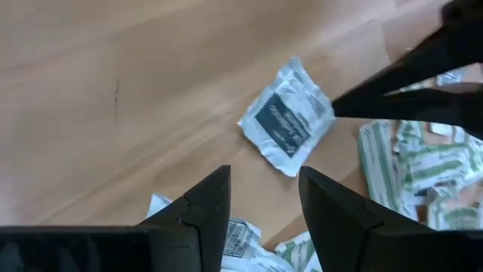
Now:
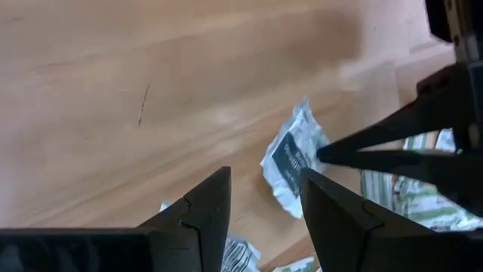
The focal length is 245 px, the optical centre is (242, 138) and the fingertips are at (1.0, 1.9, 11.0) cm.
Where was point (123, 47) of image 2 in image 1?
[83, 41]
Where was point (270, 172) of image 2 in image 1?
[254, 132]
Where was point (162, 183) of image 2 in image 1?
[151, 173]
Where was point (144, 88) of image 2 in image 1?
[114, 81]
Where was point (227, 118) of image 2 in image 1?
[207, 100]
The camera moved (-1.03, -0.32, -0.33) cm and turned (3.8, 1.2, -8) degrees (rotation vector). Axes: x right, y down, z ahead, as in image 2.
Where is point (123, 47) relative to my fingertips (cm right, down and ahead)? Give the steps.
In image 1: (83, 41)
Lens distortion: small
Without the rotation = (83, 41) rotated by (-3.8, -1.2, 8) degrees = (94, 37)
Shift in x = 94 − 123 = -29 px
Pixels from centre = 94 − 242 = -148 px
Depth = (focal length × move right − pixels from centre × move ahead) / shift = (245 × (-1.03) − (-148) × (-0.33)) / (-29) = (-252.35 − 48.84) / (-29) = -301.19 / (-29) = 10.4 cm
Right of the camera = (x − centre x) × depth / focal length = (123 − 242) × 10.4 / 245 = -5.1 cm
Down from the camera = (y − centre y) × depth / focal length = (47 − 138) × 10.4 / 245 = -3.9 cm
Offset = (right, down, depth) − fingertips = (-5.1, -3.9, 10.4) − (1.0, 1.9, 11.0) = (-6.1, -5.8, -0.6) cm
Is that point where the fingertips would close? no
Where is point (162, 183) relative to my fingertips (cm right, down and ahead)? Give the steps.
In image 1: (151, 173)
Lens distortion: small
Without the rotation = (151, 173) rotated by (-3.8, -1.2, 8) degrees = (139, 176)
Shift in x = 139 − 162 = -23 px
Pixels from centre = 139 − 242 = -103 px
Depth = (focal length × move right − pixels from centre × move ahead) / shift = (245 × (-1.03) − (-103) × (-0.33)) / (-23) = (-252.35 − 33.99) / (-23) = -286.34 / (-23) = 12.4 cm
Right of the camera = (x − centre x) × depth / focal length = (162 − 242) × 12.4 / 245 = -4.0 cm
Down from the camera = (y − centre y) × depth / focal length = (183 − 138) × 12.4 / 245 = 2.3 cm
Offset = (right, down, depth) − fingertips = (-4.0, 2.3, 12.4) − (1.0, 1.9, 11.0) = (-5.0, 0.4, 1.4) cm
Is that point where the fingertips would close? no
